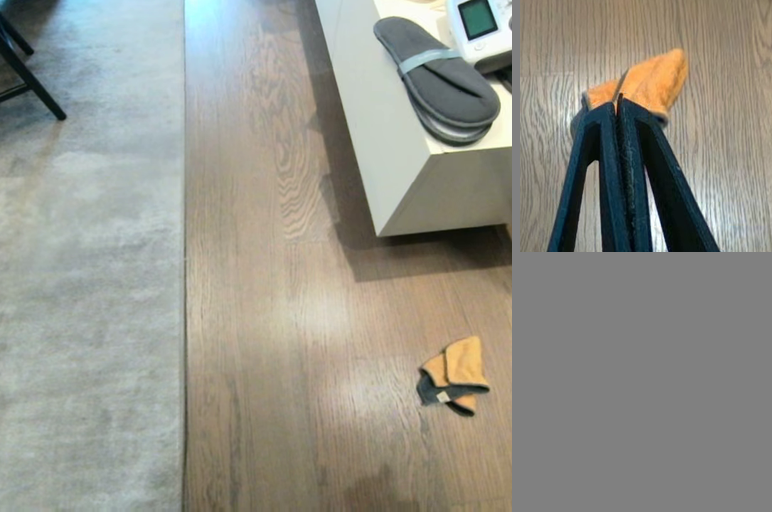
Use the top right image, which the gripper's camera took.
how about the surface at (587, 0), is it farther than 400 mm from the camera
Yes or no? Yes
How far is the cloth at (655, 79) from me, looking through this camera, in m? Around 0.629 m
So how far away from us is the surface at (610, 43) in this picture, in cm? Around 68.6 cm
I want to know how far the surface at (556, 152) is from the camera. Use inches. Around 25.2 in
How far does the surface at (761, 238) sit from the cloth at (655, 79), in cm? Around 24.9 cm
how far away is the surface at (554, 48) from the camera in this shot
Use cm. Around 67.4 cm
